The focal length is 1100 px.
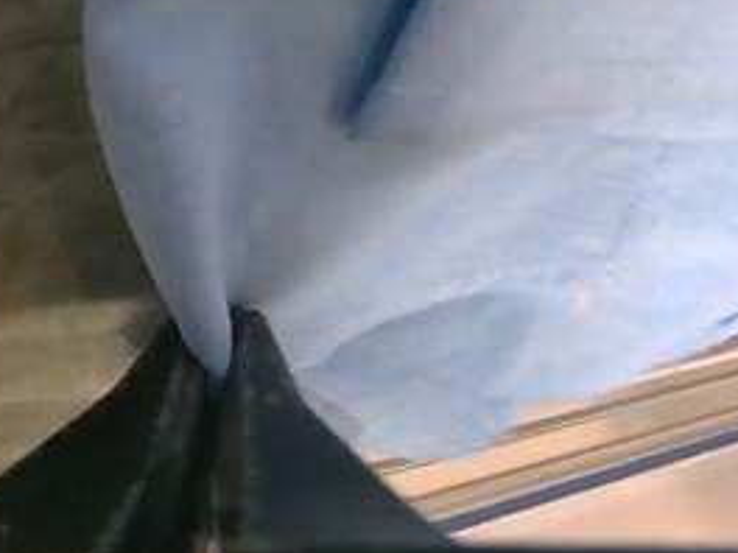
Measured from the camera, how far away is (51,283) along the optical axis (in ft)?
0.452

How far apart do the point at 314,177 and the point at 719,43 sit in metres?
0.055

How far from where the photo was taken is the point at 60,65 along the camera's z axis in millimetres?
106

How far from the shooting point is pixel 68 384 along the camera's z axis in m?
0.161

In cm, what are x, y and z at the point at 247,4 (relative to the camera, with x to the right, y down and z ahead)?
(-1.2, -2.7, 10.5)

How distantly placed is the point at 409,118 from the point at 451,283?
1.85 inches

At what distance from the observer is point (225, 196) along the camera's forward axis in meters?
0.125

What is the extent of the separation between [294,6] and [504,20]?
25 mm

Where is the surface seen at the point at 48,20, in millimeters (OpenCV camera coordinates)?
(-31, -24, 101)

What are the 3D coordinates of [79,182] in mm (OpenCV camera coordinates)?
(-33, -11, 123)

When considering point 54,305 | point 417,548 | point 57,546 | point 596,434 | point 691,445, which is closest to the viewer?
point 417,548

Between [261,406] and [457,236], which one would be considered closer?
[261,406]

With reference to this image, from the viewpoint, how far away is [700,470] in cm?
38.7

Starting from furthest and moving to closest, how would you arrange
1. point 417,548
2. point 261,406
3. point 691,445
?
point 691,445
point 261,406
point 417,548

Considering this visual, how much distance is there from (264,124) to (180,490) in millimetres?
48

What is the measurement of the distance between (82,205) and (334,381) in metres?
0.066

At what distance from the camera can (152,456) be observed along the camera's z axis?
9.1 cm

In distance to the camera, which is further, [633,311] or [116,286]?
[633,311]

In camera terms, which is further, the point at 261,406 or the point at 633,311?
the point at 633,311

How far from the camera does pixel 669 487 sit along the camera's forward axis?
1.269 feet

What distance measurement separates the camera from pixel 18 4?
0.319 feet

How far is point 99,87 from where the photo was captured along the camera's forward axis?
0.106 meters

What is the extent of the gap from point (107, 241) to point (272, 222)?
0.070 feet
